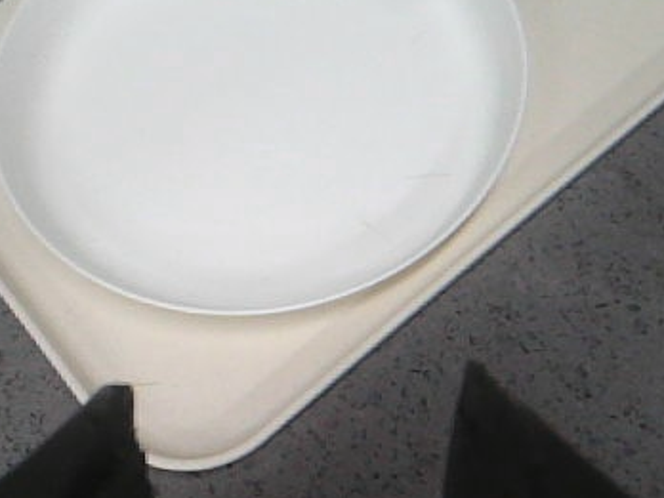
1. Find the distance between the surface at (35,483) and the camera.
around 8.9 cm
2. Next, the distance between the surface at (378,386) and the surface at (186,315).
around 6.7 cm
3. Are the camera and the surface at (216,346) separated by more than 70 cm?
no
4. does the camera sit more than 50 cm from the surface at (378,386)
no
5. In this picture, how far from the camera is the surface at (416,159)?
around 32.1 cm
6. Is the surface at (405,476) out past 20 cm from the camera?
yes
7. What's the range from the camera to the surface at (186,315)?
around 30.3 cm
